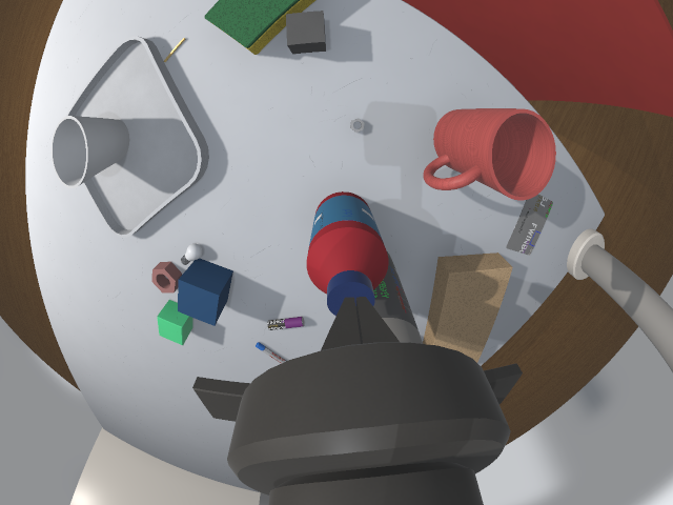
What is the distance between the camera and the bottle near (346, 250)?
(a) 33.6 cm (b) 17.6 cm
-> (b)
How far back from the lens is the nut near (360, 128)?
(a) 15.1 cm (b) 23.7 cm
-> (b)
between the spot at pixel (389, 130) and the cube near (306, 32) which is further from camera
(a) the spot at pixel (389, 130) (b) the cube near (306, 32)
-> (a)
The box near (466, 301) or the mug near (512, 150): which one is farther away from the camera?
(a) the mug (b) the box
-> (b)
